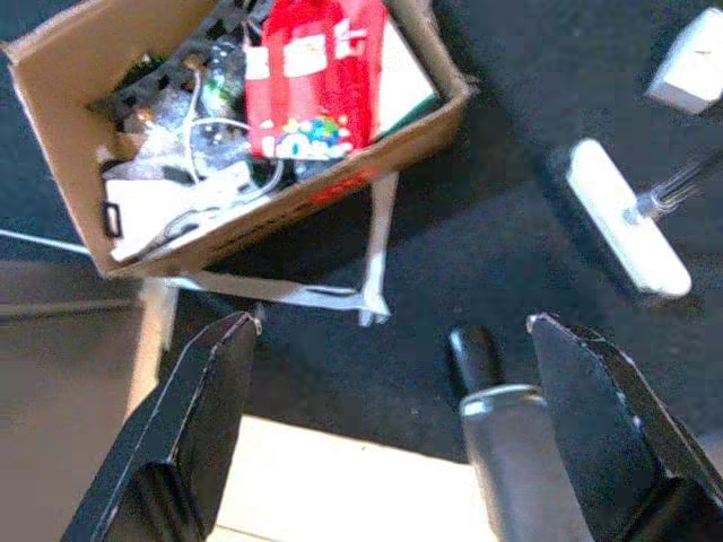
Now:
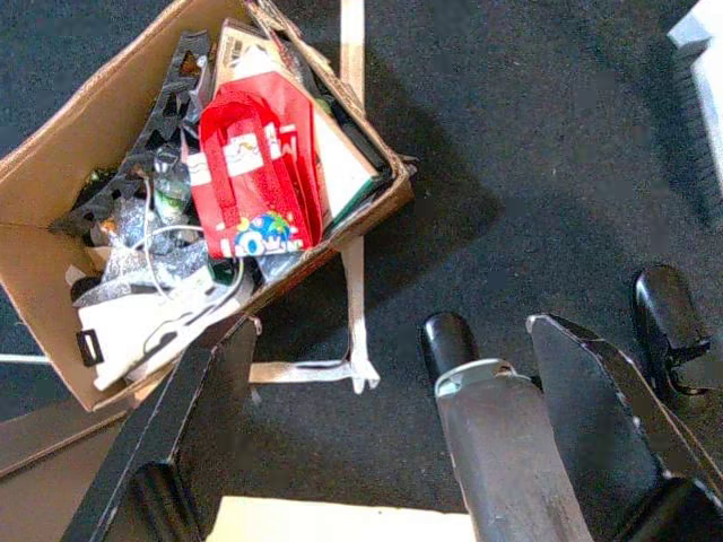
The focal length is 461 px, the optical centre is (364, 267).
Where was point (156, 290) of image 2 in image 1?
[189, 176]
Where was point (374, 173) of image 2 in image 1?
[434, 90]
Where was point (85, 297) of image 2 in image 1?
[114, 171]
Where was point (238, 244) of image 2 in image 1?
[282, 145]
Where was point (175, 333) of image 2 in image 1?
[198, 225]
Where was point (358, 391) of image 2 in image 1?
[364, 324]
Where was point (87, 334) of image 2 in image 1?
[111, 207]
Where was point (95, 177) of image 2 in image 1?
[146, 60]
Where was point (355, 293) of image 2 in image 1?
[378, 226]
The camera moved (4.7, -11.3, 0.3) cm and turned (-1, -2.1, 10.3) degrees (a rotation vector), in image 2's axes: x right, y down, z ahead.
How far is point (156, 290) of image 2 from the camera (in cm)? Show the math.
Match in image 1: (189, 176)
Lens distortion: small
Corrected for the turn = (189, 176) rotated by (1, 2.1, -10.3) degrees = (194, 200)
Parallax in y = 200 - 290 = -90 px
Pixels from centre = 200 - 267 = -67 px
Depth = (focal length * move down - pixels from centre * move ahead) / parallax = (461 * (-11.3) - (-67) * 0.3) / (-90) = (-5209.3 - (-20.1)) / (-90) = -5189.2 / (-90) = 57.7 cm
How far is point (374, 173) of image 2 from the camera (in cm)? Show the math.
Match in image 1: (434, 90)
Lens distortion: small
Corrected for the turn = (434, 90) rotated by (1, 2.1, -10.3) degrees = (418, 68)
Parallax in y = 68 - 173 = -105 px
Pixels from centre = 68 - 267 = -199 px
Depth = (focal length * move down - pixels from centre * move ahead) / parallax = (461 * (-11.3) - (-199) * 0.3) / (-105) = (-5209.3 - (-59.7)) / (-105) = -5149.6 / (-105) = 49.0 cm
